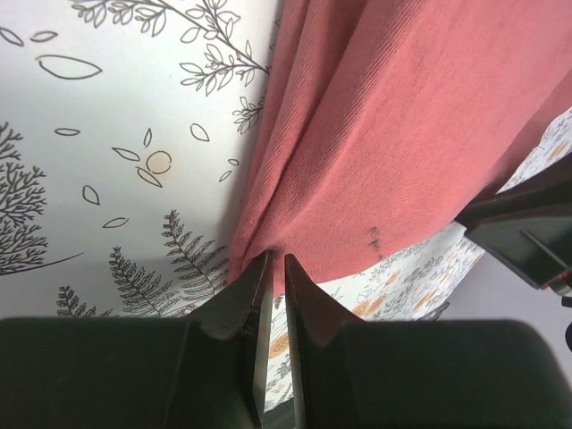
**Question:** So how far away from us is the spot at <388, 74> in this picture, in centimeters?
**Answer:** 10.3 centimeters

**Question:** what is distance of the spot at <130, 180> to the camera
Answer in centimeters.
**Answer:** 9.5 centimeters

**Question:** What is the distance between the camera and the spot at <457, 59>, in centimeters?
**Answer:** 13.4 centimeters

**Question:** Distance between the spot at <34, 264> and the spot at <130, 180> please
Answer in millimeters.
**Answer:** 33 millimeters

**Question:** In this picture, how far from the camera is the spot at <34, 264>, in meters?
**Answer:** 0.091 meters

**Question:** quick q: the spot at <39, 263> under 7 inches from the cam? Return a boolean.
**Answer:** true

